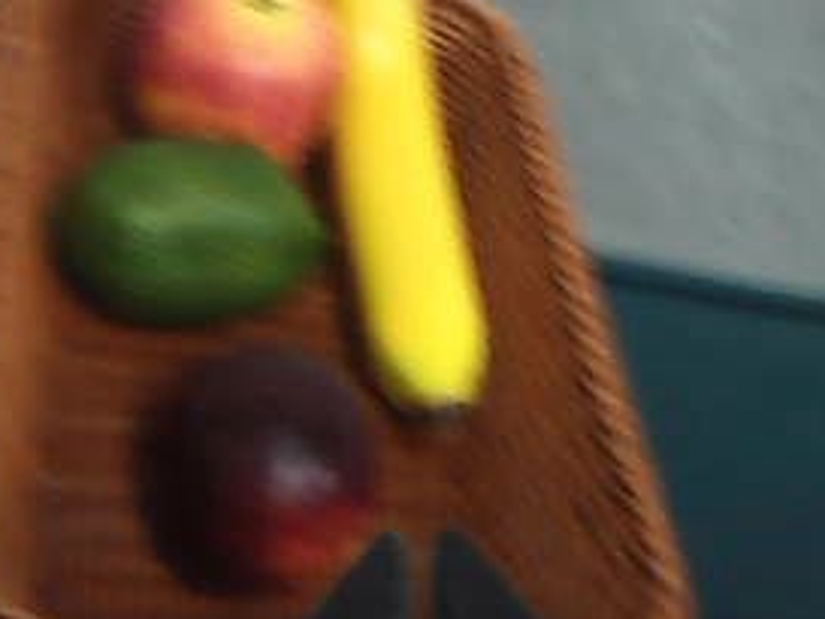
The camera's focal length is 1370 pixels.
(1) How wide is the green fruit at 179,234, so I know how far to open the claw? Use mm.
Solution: 54 mm
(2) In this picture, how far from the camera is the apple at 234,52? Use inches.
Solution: 16.6 in
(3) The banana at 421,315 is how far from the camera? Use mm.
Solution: 416 mm
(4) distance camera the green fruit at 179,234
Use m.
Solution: 0.386 m
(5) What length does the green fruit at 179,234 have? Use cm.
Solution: 7.8 cm
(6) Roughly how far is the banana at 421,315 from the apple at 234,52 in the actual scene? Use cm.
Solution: 10.0 cm
